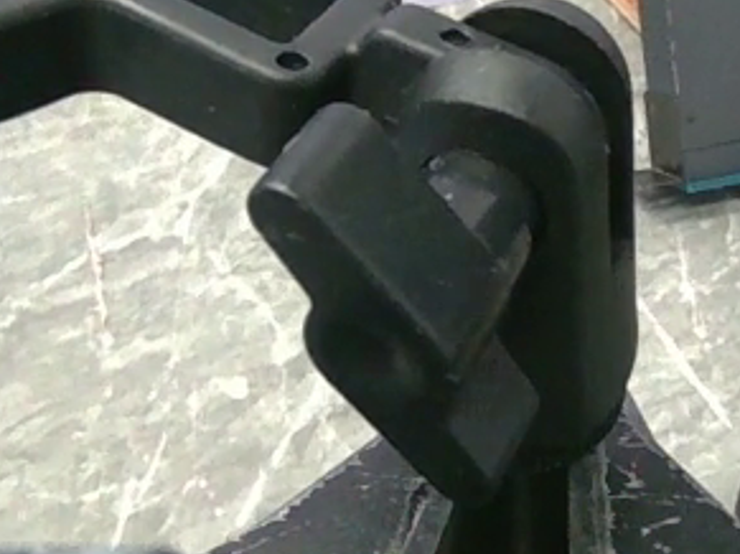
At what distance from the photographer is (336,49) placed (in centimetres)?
9.0

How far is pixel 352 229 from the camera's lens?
2.76 inches

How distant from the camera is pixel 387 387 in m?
0.08

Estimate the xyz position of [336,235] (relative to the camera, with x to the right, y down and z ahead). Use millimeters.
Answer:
(-2, -3, 69)

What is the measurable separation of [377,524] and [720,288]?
0.44 metres

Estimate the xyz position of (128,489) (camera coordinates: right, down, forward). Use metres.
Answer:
(-0.089, 0.081, 0.452)

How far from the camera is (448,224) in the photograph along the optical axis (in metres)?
0.08

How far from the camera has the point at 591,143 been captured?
0.08 m

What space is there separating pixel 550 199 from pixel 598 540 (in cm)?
2.6

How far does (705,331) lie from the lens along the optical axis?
475 millimetres

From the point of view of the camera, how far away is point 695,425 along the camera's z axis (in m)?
0.44

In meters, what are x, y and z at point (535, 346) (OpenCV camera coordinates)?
(0.014, 0.006, 0.090)

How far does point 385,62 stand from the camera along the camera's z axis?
0.09 metres

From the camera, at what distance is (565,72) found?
87 millimetres

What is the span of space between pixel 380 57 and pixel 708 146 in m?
0.45
